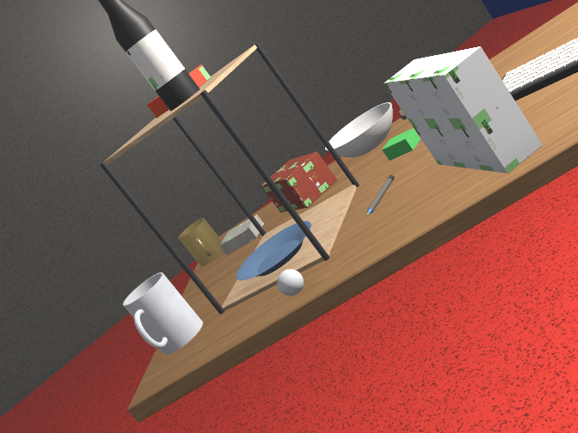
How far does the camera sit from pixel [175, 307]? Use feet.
4.1 feet.
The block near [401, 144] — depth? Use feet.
4.5 feet.
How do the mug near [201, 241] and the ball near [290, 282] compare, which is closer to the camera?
The ball.
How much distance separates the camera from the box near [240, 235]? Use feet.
5.1 feet.
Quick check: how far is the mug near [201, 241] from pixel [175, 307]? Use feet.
1.1 feet.
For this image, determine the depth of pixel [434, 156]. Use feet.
3.9 feet.
